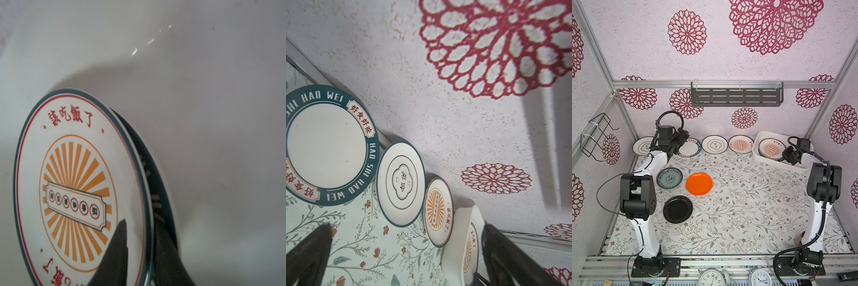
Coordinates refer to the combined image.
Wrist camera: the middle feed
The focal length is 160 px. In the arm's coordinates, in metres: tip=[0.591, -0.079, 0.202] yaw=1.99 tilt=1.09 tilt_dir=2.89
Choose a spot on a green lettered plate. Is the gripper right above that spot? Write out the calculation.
Green lettered plate: at (324, 146)
Going straight down, the gripper lands at: (291, 213)
Error right in the image ≈ 0.030 m
Error up in the image ≈ 0.094 m
Image right, in the arm's axes = (cos(yaw), sin(yaw)) = (cos(1.99), sin(1.99)) = (-0.407, 0.913)
Image up, in the arm's axes = (-sin(yaw), cos(yaw)) = (-0.913, -0.407)
Move = error right × image right + error up × image up = 0.030 × (-0.407, 0.913) + 0.094 × (-0.913, -0.407) = (-0.098, -0.011) m
Goal = tip + move = (0.591, -0.079) + (-0.098, -0.011) = (0.493, -0.090) m
Length of the move = √((-0.098)² + (-0.011)²) = 0.099 m
Lined up (within 0.02 m)? 0.099 ≥ 0.02, so no
